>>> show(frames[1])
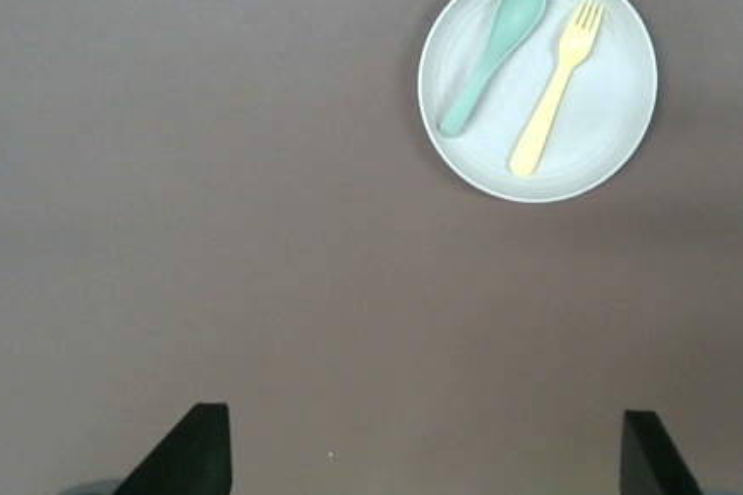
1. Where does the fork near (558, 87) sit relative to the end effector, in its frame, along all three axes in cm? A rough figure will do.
9 centimetres to the right, then 12 centimetres up, then 42 centimetres forward.
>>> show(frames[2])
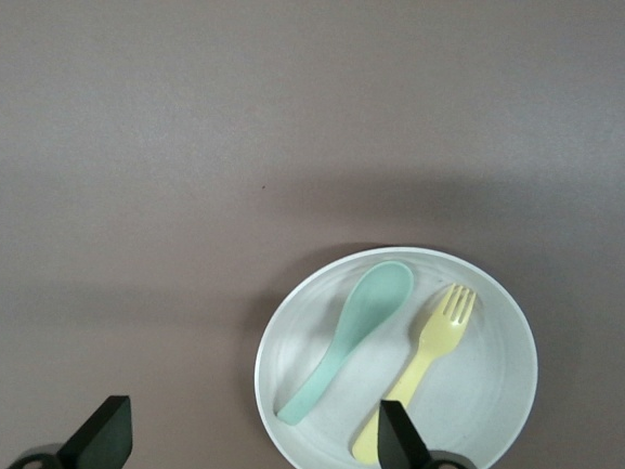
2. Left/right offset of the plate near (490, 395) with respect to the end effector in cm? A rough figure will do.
17 centimetres to the right.
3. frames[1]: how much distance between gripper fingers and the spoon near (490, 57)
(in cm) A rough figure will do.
43 centimetres.
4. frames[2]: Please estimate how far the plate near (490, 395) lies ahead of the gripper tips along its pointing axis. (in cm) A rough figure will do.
15 centimetres.
